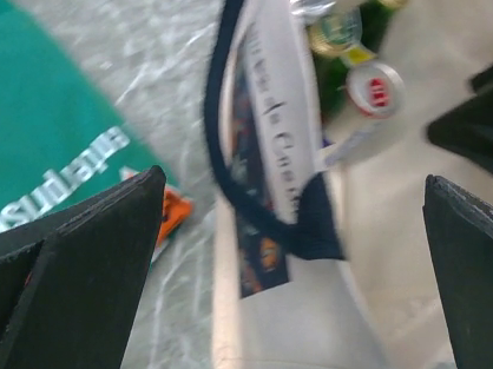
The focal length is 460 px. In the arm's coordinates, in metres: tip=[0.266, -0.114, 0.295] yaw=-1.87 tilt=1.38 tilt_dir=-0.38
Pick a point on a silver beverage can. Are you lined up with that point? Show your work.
Silver beverage can: at (314, 0)
Spot straight below the gripper: (179, 294)
Offset right in the picture ≈ 0.058 m
Offset up in the picture ≈ 0.210 m
Picture right, in the arm's axes = (cos(yaw), sin(yaw)) = (cos(-1.87), sin(-1.87)) = (-0.295, -0.956)
Picture up, in the arm's axes = (-sin(yaw), cos(yaw)) = (0.956, -0.295)
Move = offset right × picture right + offset up × picture up = 0.058 × (-0.295, -0.956) + 0.210 × (0.956, -0.295) = (0.184, -0.117) m
New position = tip + move = (0.266, -0.114) + (0.184, -0.117) = (0.450, -0.231) m
Length of the move = √(0.184² + (-0.117)²) = 0.218 m
Lined up (within 0.02 m)? 0.218 ≥ 0.02, so no
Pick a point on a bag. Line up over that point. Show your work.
Bag: at (327, 304)
Spot straight below the gripper: (179, 294)
Offset right in the picture ≈ 0.047 m
Offset up in the picture ≈ -0.027 m
Picture right, in the arm's axes = (cos(yaw), sin(yaw)) = (cos(-1.87), sin(-1.87)) = (-0.295, -0.956)
Picture up, in the arm's axes = (-sin(yaw), cos(yaw)) = (0.956, -0.295)
Move = offset right × picture right + offset up × picture up = 0.047 × (-0.295, -0.956) + (-0.027) × (0.956, -0.295) = (-0.040, -0.037) m
New position = tip + move = (0.266, -0.114) + (-0.040, -0.037) = (0.226, -0.151) m
Length of the move = √((-0.040)² + (-0.037)²) = 0.054 m
Already lined up (within 0.02 m)? 0.054 ≥ 0.02, so no
